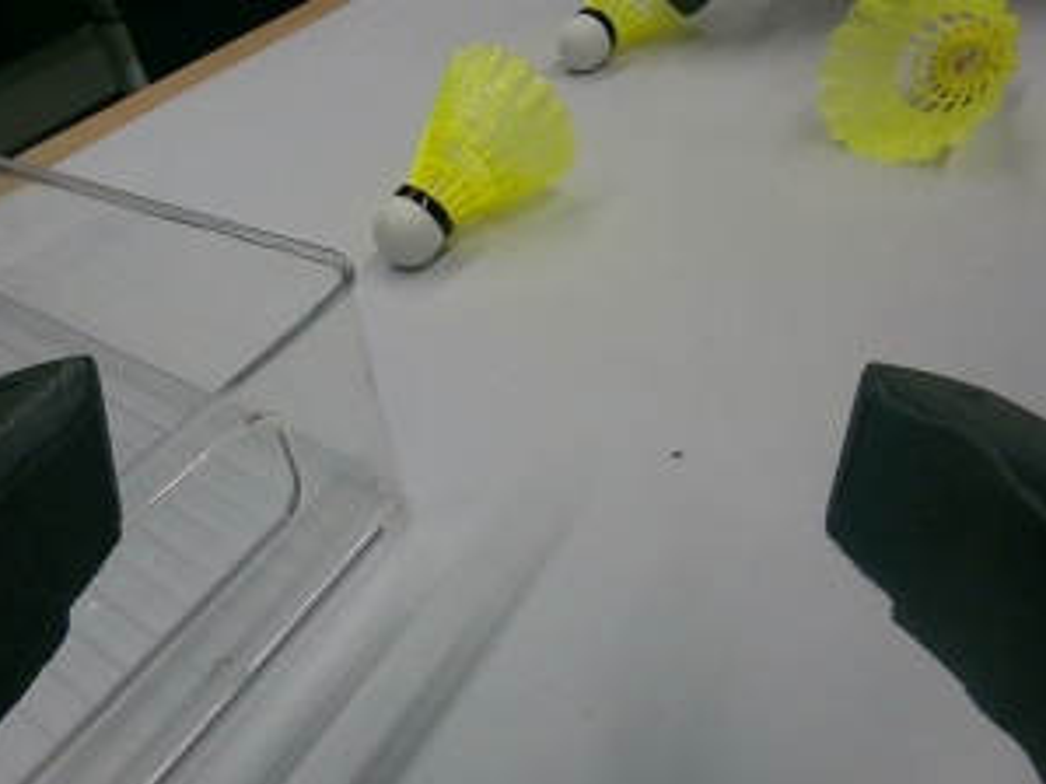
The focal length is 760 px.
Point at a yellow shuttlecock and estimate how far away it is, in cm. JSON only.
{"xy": [495, 152], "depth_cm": 28.1}
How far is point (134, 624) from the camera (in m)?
0.193
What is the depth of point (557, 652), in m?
0.170
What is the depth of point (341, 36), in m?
0.537
